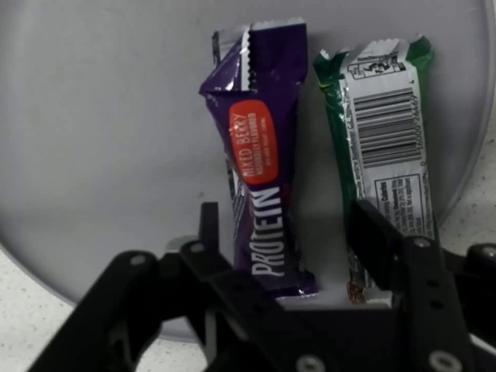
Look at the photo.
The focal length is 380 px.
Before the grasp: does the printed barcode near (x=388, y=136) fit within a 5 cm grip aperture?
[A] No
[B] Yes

[B] Yes

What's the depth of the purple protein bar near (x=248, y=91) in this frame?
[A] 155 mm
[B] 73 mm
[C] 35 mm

[A] 155 mm

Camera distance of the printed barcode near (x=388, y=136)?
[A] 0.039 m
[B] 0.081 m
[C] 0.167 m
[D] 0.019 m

[C] 0.167 m

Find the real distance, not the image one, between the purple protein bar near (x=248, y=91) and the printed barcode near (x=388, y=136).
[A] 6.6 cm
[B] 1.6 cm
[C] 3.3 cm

[A] 6.6 cm

